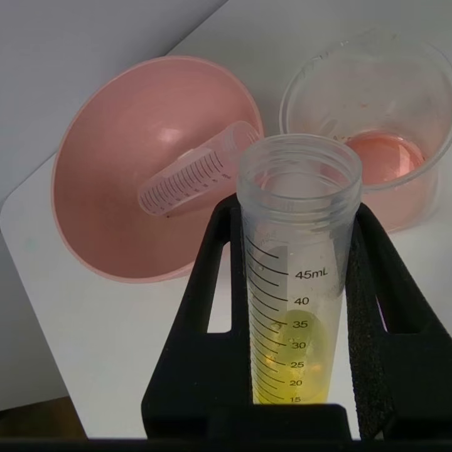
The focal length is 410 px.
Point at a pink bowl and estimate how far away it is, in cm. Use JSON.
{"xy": [177, 98], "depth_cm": 29.5}
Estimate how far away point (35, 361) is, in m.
0.685
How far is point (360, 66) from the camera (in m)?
0.214
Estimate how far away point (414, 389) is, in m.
0.067
